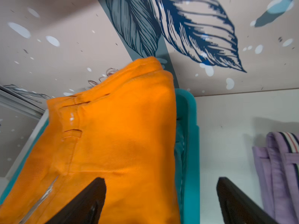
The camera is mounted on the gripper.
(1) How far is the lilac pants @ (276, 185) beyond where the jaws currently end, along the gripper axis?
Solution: 5.3 cm
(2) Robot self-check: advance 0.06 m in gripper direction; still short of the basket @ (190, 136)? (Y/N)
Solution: Y
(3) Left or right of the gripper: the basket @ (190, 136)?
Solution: Right
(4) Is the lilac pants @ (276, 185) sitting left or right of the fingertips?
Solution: Right
